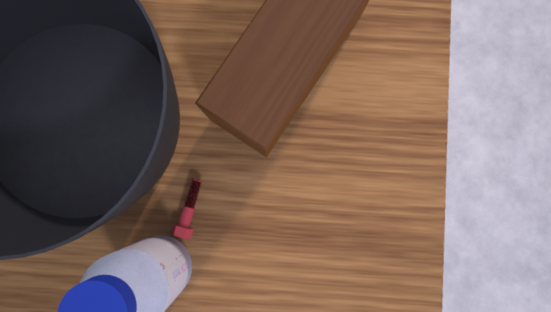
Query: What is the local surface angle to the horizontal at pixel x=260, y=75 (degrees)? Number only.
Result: 0
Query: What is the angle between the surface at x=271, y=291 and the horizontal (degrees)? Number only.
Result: 0
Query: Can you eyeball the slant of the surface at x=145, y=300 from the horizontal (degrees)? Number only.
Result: 69
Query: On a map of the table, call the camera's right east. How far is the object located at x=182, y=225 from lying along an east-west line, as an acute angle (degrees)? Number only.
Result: 74
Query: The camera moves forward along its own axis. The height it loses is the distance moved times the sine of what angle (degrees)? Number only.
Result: 86
